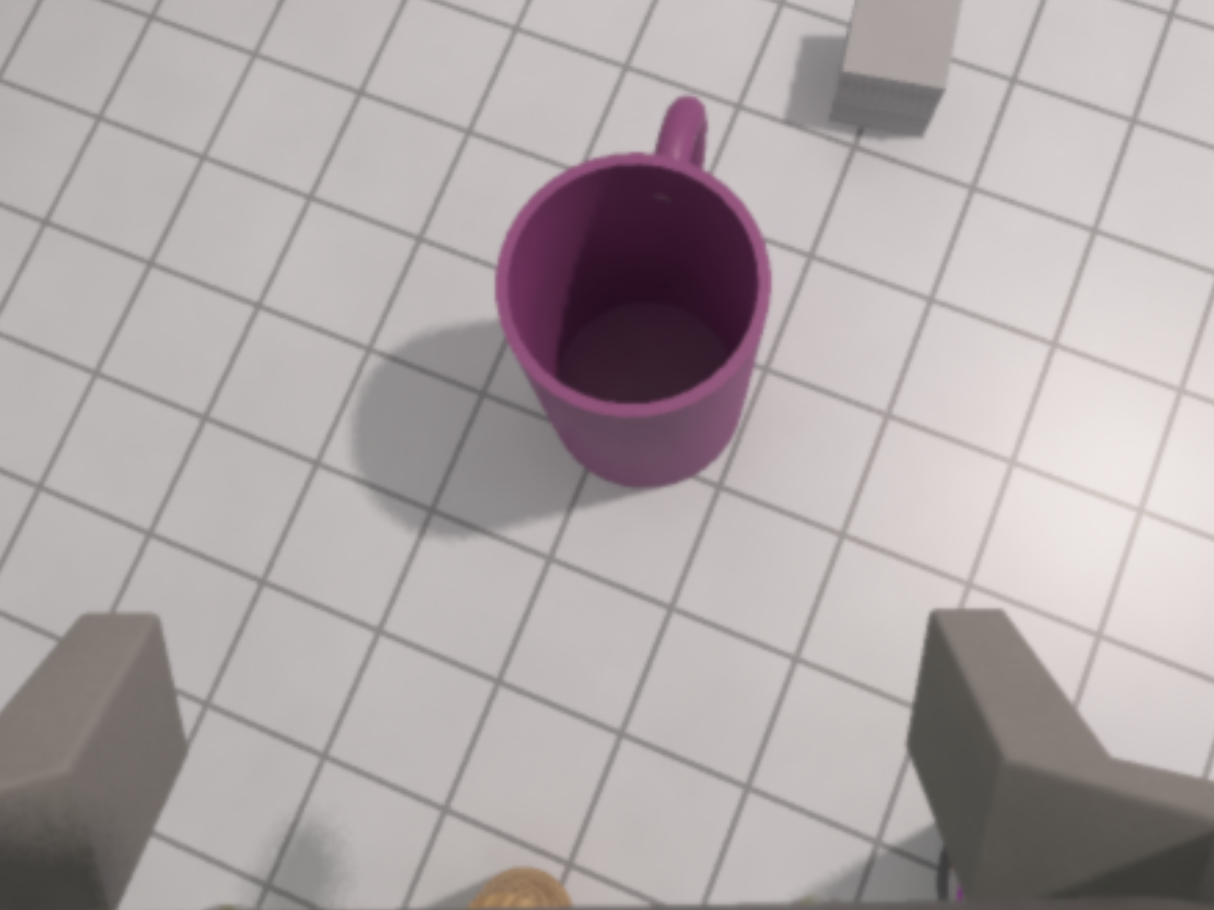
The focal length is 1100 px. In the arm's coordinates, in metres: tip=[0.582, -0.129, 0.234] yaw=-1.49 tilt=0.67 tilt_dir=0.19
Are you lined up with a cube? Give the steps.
Cube: pixel (894, 56)
Spot straight below the gripper: (635, 667)
Offset right in the image ≈ 0.087 m
Offset up in the image ≈ 0.192 m
Image right, in the arm's axes = (cos(yaw), sin(yaw)) = (cos(-1.49), sin(-1.49)) = (0.081, -0.997)
Image up, in the arm's axes = (-sin(yaw), cos(yaw)) = (0.997, 0.081)
Move = offset right · image right + offset up · image up = 0.087 · (0.081, -0.997) + 0.192 · (0.997, 0.081) = (0.198, -0.071) m
New position = tip + move = (0.582, -0.129) + (0.198, -0.071) = (0.780, -0.200) m
Length of the move = √(0.198² + (-0.071)²) = 0.210 m
Lined up (within 0.02 m)? 0.210 ≥ 0.02, so no
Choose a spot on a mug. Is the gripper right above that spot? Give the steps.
Mug: pixel (637, 305)
Spot straight below the gripper: (635, 667)
Offset right in the image ≈ 0.003 m
Offset up in the image ≈ 0.120 m
Image right, in the arm's axes = (cos(yaw), sin(yaw)) = (cos(-1.49), sin(-1.49)) = (0.081, -0.997)
Image up, in the arm's axes = (-sin(yaw), cos(yaw)) = (0.997, 0.081)
Move = offset right · image right + offset up · image up = 0.003 · (0.081, -0.997) + 0.120 · (0.997, 0.081) = (0.120, 0.007) m
New position = tip + move = (0.582, -0.129) + (0.120, 0.007) = (0.702, -0.122) m
Length of the move = √(0.120² + 0.007²) = 0.120 m
Lined up (within 0.02 m)? 0.120 ≥ 0.02, so no
